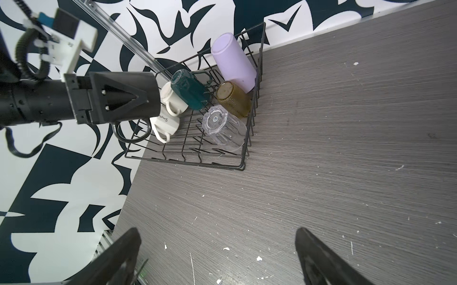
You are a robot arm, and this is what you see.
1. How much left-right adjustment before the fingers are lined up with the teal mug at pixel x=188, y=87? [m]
Left by 0.102 m
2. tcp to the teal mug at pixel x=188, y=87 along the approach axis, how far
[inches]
16.7 in
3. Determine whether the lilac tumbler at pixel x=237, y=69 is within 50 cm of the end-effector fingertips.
Yes
